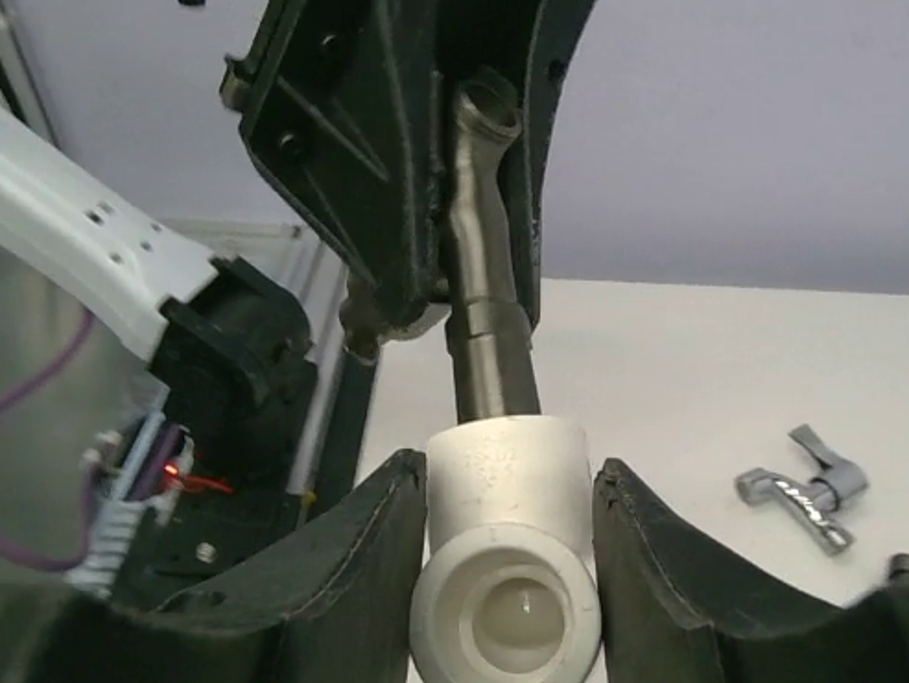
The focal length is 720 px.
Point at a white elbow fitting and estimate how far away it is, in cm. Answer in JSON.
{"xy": [504, 600], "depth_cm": 12.8}
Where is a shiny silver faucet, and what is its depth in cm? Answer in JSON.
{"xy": [810, 503], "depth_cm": 49.9}
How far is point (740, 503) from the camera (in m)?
0.516
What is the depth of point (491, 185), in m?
0.184
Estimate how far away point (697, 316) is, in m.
0.677
